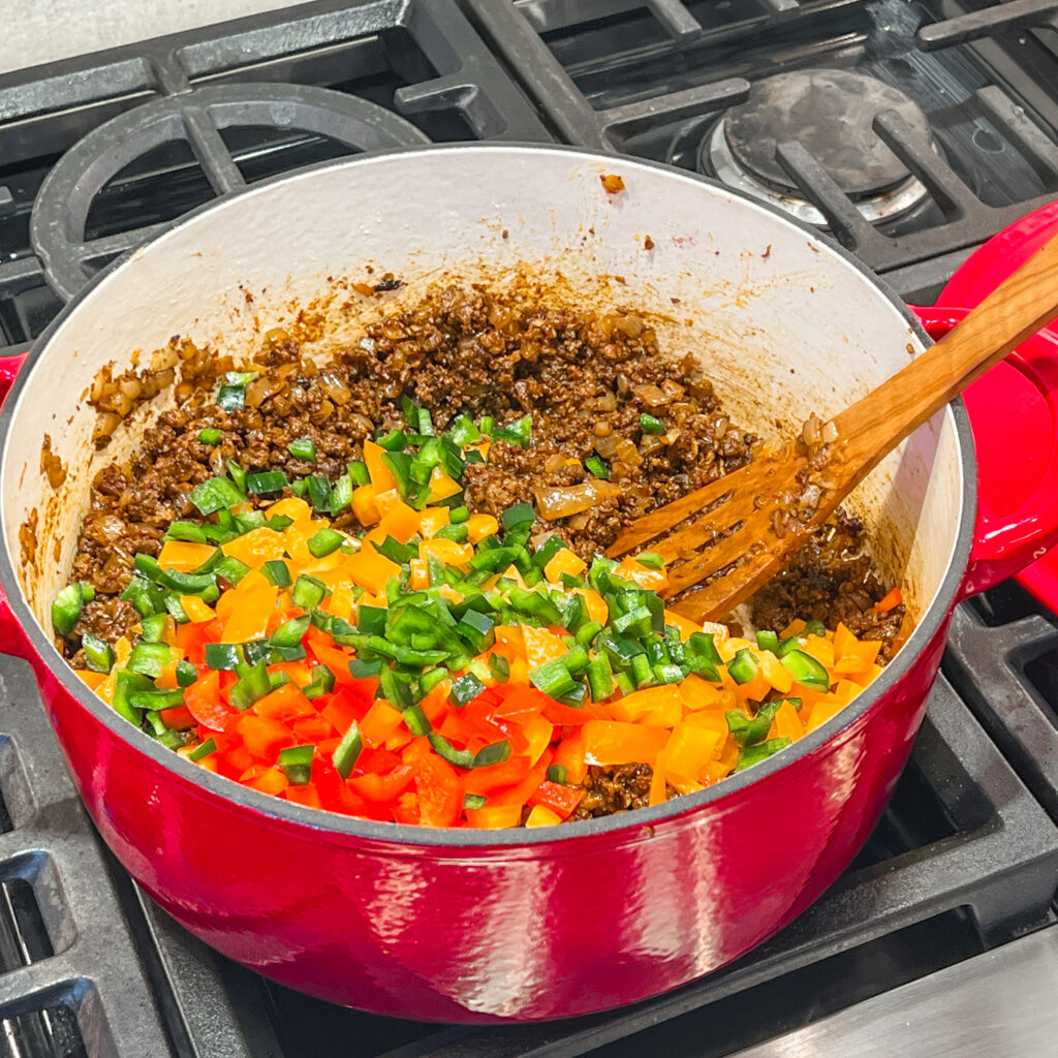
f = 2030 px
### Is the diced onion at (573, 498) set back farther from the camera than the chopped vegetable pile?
Yep.

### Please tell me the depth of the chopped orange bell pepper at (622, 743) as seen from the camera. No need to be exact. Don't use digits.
Fifty-three centimetres.

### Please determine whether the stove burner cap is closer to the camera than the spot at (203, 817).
Nope.

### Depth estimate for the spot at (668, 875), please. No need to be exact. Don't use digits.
Forty-seven centimetres.

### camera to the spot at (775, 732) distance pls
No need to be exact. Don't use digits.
Fifty-four centimetres.

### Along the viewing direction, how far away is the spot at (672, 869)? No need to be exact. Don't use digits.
Forty-seven centimetres.

